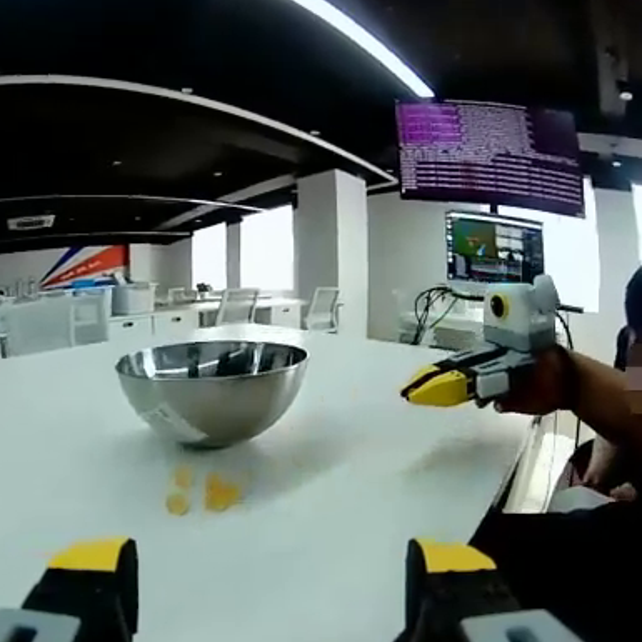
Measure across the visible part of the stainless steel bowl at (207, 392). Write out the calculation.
Real size ≈ 15.7 cm
Edge pixels: (125, 394), (295, 394)
Size in the image = 295 - 125 = 170 px
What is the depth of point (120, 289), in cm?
245.4
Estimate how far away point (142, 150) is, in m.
3.363
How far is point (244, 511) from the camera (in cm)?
25.0
